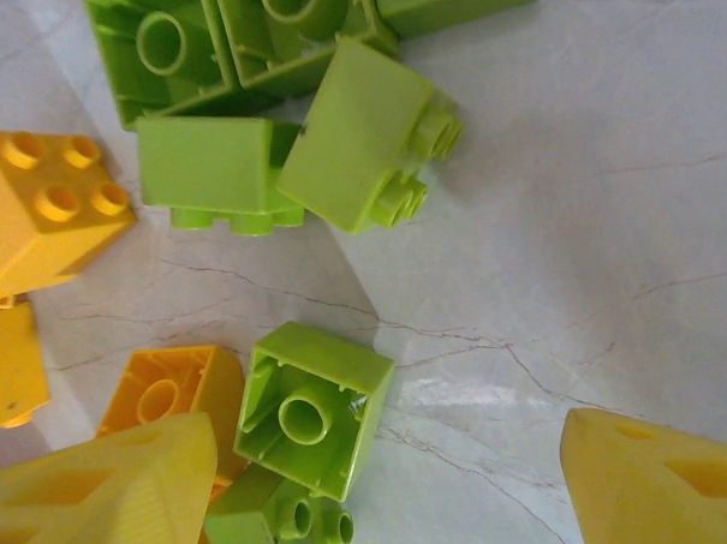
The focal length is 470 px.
**Question:** How far is the lime green studded brick @ (377, 123) from my fingertips? In millimeters, please. Answer in JSON.
**Answer:** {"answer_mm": 60}

